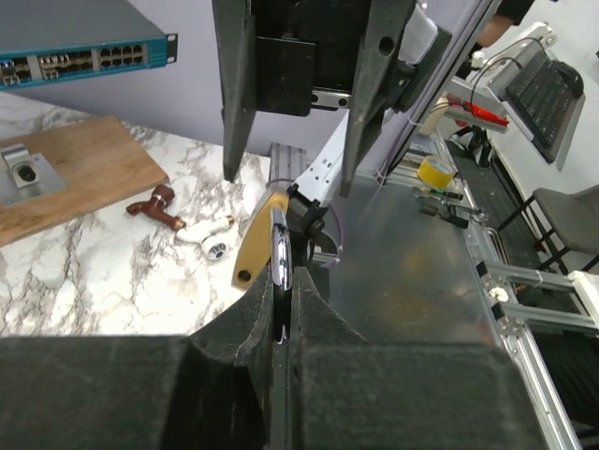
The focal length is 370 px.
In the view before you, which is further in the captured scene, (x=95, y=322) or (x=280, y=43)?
(x=95, y=322)

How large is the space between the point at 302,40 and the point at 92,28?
1.234 feet

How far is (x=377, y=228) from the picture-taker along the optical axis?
85.6cm

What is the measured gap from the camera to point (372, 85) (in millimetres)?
191

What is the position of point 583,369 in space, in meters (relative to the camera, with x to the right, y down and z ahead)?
(0.638, 0.318, 0.822)

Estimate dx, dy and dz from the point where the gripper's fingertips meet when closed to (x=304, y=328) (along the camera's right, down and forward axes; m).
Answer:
(0.007, 0.004, -0.064)

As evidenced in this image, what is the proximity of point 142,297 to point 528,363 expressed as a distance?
2.466 feet

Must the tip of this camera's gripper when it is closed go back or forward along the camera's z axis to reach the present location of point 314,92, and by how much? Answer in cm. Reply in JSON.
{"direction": "forward", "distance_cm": 9.5}

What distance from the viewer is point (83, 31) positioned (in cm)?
44.3

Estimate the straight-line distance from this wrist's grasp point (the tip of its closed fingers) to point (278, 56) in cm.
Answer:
14.8

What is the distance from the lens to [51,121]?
759 mm

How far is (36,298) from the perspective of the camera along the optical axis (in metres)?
0.537

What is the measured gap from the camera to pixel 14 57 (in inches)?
15.34

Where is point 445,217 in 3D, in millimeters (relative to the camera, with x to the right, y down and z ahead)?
(368, -29, 935)

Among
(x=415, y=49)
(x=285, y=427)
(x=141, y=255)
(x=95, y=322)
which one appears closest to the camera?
(x=285, y=427)

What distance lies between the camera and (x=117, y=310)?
56.2cm

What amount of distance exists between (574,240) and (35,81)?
2.112 metres

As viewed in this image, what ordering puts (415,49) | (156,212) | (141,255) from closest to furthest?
(415,49) < (141,255) < (156,212)

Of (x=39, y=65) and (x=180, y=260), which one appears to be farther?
(x=180, y=260)

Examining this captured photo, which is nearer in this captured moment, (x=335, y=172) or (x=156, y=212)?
(x=335, y=172)

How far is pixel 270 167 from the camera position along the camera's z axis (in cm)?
87.3

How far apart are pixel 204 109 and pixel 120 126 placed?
185mm

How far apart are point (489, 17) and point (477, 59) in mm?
661

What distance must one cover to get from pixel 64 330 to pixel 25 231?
186 millimetres

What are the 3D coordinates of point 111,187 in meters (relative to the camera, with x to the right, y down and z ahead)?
(-0.358, -0.078, 0.686)

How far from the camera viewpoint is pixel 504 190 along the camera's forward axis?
2.711 m

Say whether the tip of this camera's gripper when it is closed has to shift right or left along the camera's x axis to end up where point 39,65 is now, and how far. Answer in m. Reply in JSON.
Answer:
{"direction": "left", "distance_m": 0.290}
